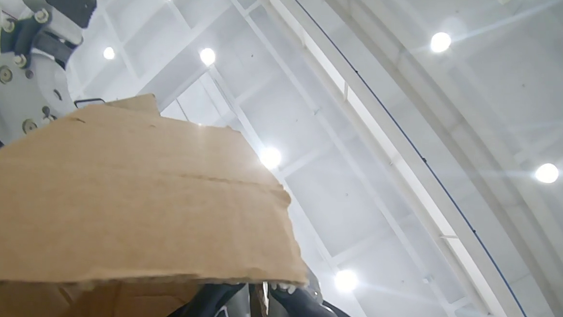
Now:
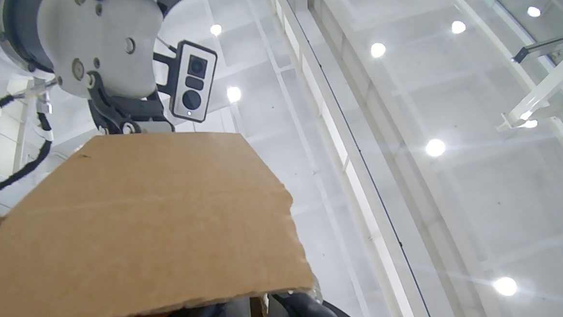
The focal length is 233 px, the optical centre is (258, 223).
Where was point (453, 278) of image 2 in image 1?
[489, 180]
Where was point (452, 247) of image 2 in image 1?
[482, 148]
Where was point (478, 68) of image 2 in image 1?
out of view
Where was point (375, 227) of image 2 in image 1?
[393, 150]
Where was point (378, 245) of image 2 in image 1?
[401, 168]
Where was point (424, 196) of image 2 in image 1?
[439, 100]
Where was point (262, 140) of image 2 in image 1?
[252, 95]
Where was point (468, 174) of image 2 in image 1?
[482, 61]
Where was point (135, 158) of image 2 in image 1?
moved
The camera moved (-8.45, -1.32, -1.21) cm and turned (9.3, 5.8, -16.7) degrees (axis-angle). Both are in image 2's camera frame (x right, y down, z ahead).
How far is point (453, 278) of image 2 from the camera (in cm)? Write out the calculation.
In image 1: (489, 180)
Lens distortion: too large to triangulate
Depth ~ 415.0 cm
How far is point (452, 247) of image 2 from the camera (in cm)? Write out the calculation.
In image 1: (482, 148)
Lens distortion: too large to triangulate
Depth ~ 414.0 cm
